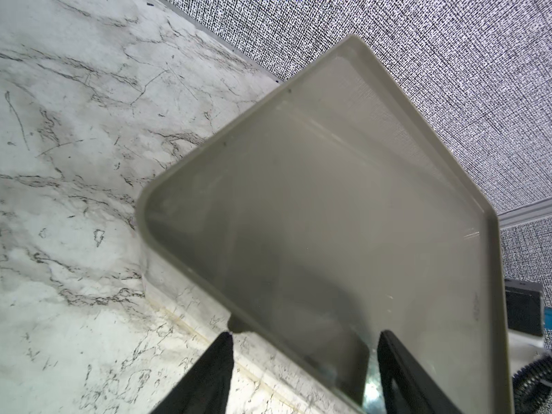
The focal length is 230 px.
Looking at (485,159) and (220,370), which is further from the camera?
(485,159)

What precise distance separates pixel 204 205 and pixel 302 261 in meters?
0.045

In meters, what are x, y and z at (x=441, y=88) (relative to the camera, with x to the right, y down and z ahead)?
(0.329, -0.220, 0.427)

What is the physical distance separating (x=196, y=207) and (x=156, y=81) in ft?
1.015

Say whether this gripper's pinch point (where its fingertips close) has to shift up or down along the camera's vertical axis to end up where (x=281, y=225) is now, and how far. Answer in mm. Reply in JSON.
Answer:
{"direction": "up", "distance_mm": 44}

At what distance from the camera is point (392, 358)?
73 millimetres

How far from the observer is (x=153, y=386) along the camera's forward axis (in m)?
0.220

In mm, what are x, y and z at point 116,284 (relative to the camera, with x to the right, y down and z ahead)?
(-149, 68, 233)

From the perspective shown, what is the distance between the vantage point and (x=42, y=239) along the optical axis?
0.222 m

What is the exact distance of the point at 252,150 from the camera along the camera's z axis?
0.330 ft

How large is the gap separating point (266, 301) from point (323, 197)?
0.173 ft

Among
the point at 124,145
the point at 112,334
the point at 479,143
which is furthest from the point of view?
the point at 479,143

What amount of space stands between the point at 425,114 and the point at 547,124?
254mm

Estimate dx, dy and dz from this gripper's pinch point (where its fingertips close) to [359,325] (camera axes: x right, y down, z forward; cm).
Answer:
(2.8, -0.2, 0.5)

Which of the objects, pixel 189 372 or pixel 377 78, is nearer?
pixel 189 372

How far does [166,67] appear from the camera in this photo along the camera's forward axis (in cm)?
33.5

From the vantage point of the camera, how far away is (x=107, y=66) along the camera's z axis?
11.75 inches

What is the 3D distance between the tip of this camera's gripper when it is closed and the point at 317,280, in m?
0.023

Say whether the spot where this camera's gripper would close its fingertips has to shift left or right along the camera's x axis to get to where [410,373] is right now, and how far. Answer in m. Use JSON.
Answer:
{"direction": "right", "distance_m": 0.029}

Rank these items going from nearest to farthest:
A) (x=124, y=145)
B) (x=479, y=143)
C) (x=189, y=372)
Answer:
(x=189, y=372) < (x=124, y=145) < (x=479, y=143)

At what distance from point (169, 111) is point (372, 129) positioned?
0.270 m

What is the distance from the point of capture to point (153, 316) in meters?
0.237

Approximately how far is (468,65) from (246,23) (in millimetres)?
403

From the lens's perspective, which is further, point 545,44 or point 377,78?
point 545,44

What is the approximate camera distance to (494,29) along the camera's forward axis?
1.118ft

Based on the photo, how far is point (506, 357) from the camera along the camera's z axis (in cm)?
12.6

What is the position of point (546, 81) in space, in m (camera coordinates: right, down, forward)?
(0.499, -0.218, 0.377)
